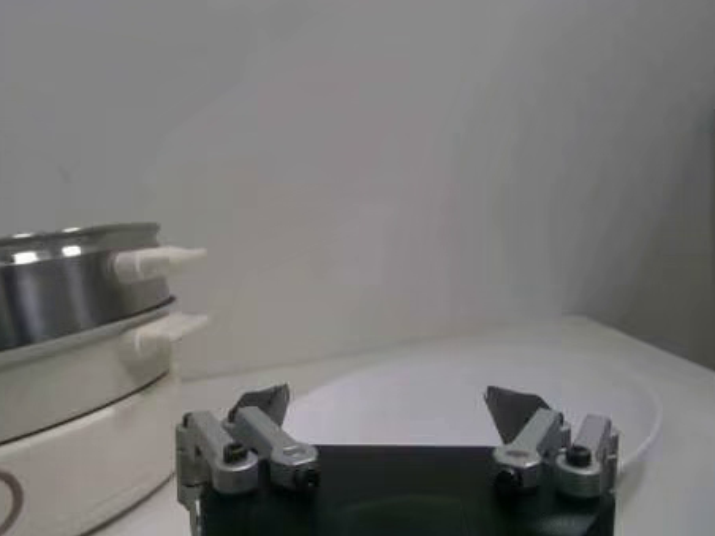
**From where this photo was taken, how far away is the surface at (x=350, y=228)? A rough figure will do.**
approx. 77 centimetres

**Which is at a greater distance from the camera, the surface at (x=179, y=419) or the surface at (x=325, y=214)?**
the surface at (x=325, y=214)

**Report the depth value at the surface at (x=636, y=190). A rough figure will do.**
approx. 80 centimetres

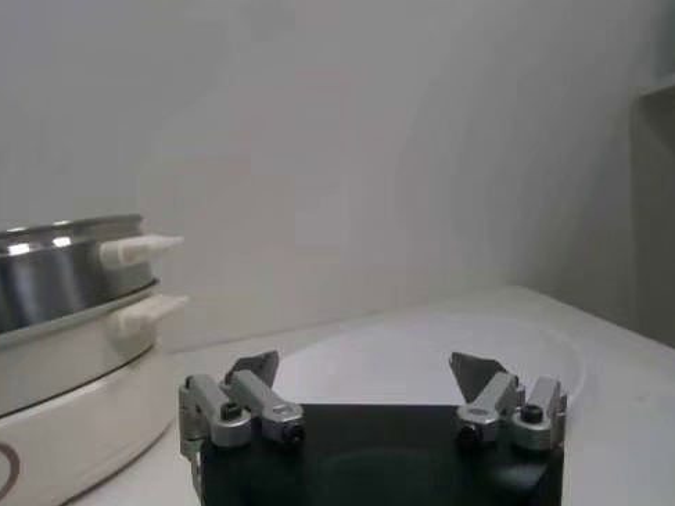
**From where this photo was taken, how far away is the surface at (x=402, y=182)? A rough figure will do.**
approx. 77 centimetres

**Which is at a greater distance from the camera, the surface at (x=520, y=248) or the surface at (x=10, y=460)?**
the surface at (x=520, y=248)

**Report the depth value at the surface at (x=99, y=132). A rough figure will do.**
approx. 72 centimetres

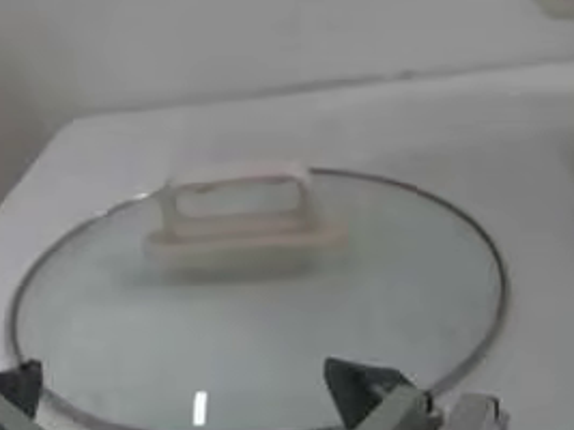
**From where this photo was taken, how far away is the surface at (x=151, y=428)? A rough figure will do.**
approx. 31 centimetres

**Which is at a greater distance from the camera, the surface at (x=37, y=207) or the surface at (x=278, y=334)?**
the surface at (x=37, y=207)

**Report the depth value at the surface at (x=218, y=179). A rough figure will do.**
approx. 40 centimetres

